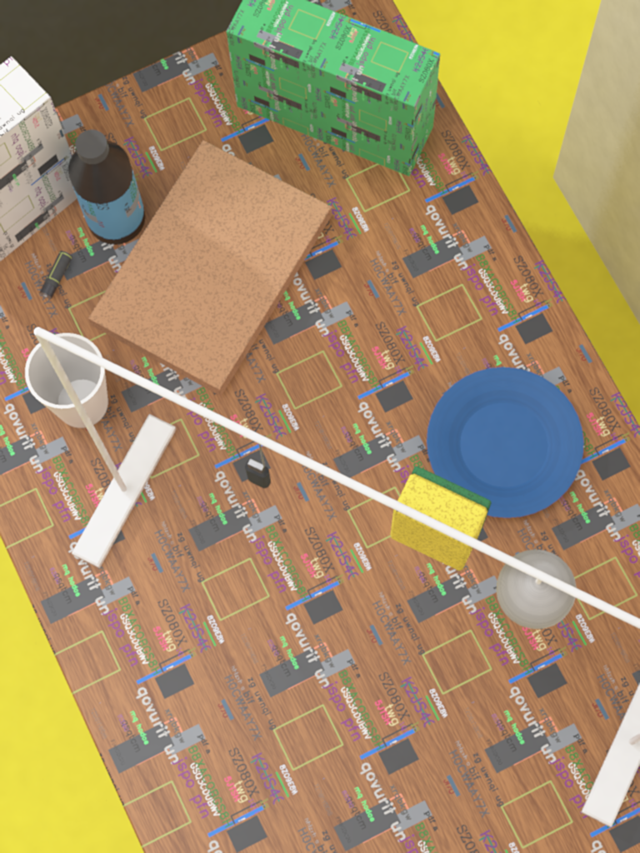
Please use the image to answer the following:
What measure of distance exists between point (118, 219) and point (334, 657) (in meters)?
0.490

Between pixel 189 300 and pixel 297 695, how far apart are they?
41.5 centimetres

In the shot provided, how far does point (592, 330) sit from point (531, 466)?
1059 mm

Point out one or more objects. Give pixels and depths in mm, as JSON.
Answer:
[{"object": "box", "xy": [334, 79], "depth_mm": 1620}, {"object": "bottle", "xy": [106, 188], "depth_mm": 1615}]

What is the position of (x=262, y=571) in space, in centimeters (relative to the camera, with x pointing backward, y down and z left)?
(-163.7, 14.3, 5.7)

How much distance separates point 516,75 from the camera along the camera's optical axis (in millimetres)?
2803

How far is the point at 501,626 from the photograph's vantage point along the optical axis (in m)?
1.617

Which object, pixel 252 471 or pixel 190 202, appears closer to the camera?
pixel 252 471

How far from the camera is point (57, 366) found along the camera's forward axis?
4.174 feet

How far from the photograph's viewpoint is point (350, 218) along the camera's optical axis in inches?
68.51

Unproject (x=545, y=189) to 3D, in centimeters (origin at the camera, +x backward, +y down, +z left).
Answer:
(-274.3, -39.2, -37.2)

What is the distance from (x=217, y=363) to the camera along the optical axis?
5.489 ft

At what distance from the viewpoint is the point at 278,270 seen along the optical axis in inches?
66.93

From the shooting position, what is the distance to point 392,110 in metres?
1.627

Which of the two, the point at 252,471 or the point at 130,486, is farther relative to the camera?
the point at 130,486

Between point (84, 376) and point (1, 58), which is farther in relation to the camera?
point (1, 58)

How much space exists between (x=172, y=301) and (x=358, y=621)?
376 mm

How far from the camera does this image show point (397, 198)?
5.727ft
